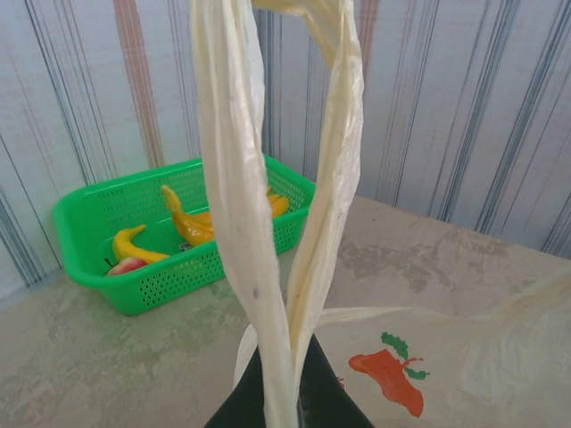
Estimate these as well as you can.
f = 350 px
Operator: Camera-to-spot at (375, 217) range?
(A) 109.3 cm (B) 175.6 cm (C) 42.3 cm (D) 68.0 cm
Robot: D
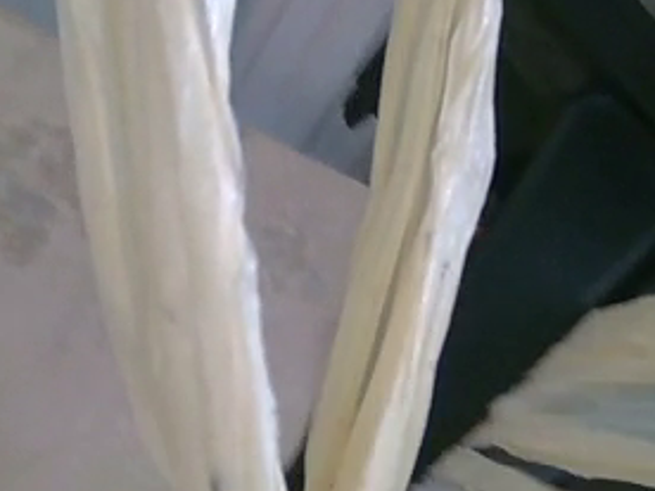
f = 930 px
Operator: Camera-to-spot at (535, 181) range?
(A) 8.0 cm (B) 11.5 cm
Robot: B
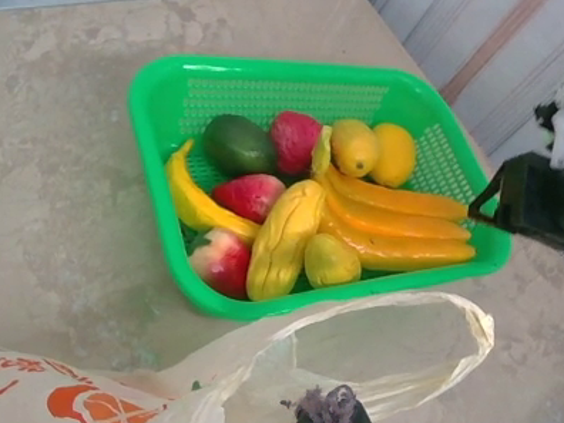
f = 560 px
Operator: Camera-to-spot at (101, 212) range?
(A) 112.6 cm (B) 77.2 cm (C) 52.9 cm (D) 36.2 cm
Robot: C
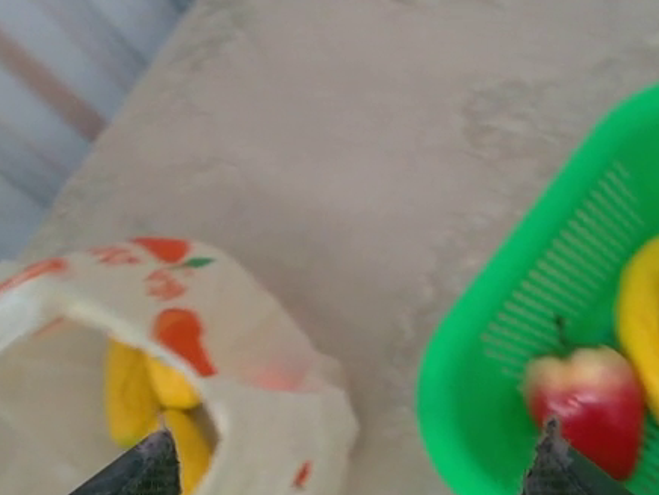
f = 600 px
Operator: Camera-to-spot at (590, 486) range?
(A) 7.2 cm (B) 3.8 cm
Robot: A
